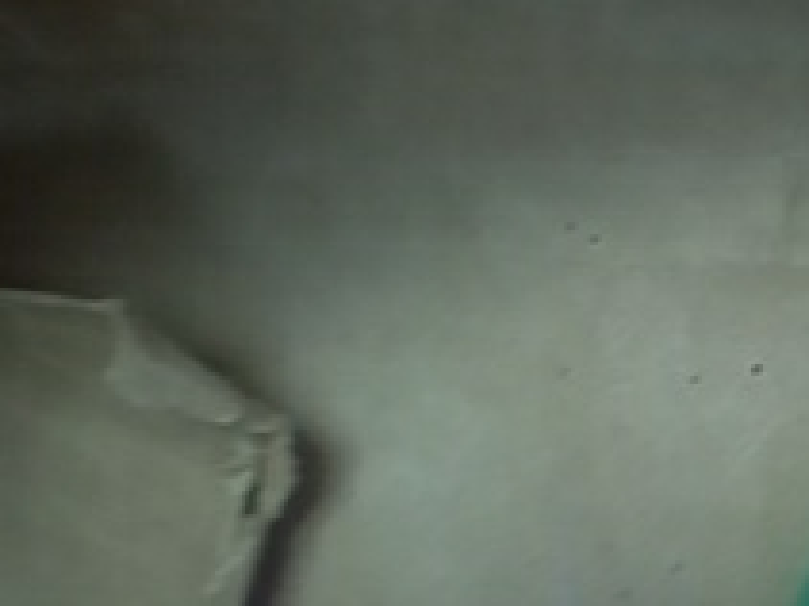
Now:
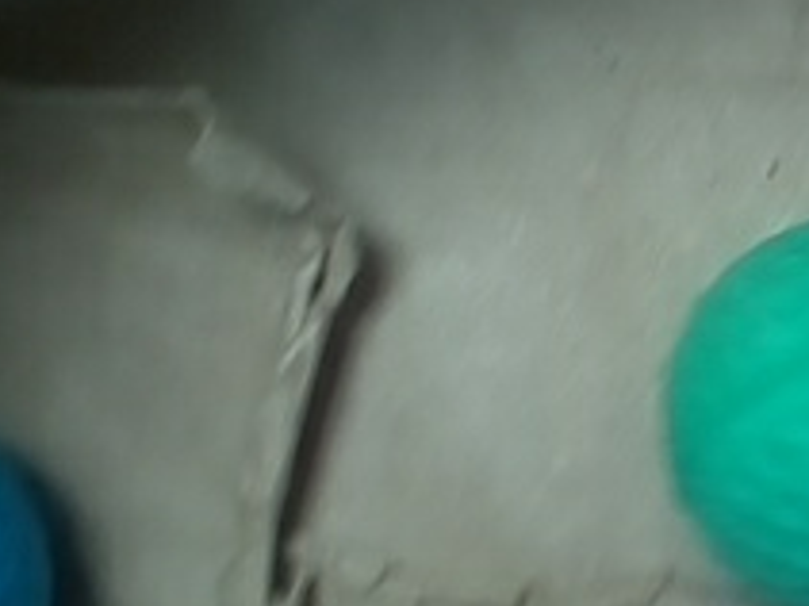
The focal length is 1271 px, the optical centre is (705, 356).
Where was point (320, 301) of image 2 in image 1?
[255, 515]
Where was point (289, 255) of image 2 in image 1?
[222, 461]
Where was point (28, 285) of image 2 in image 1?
out of view
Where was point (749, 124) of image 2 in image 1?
[733, 320]
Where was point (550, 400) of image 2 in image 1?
out of view
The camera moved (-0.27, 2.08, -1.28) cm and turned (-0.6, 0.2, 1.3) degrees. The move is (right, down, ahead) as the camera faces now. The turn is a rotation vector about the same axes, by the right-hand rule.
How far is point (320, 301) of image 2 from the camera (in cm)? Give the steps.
In image 1: (255, 515)
Lens distortion: small
Corrected for the turn = (255, 515) rotated by (0.6, -0.2, -1.3) degrees = (254, 512)
Parallax in y = 512 - 301 = 211 px
Pixels from centre = 512 - 356 = 156 px
Depth = (focal length * move down - pixels from centre * move ahead) / parallax = (1271 * 2.08 - 156 * (-1.28)) / 211 = (2643.68 - (-199.68)) / 211 = 2843.36 / 211 = 13.5 cm
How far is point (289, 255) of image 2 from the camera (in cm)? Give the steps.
In image 1: (222, 461)
Lens distortion: small
Corrected for the turn = (222, 461) rotated by (0.6, -0.2, -1.3) degrees = (220, 459)
Parallax in y = 459 - 255 = 204 px
Pixels from centre = 459 - 356 = 103 px
Depth = (focal length * move down - pixels from centre * move ahead) / parallax = (1271 * 2.08 - 103 * (-1.28)) / 204 = (2643.68 - (-131.84)) / 204 = 2775.52 / 204 = 13.6 cm
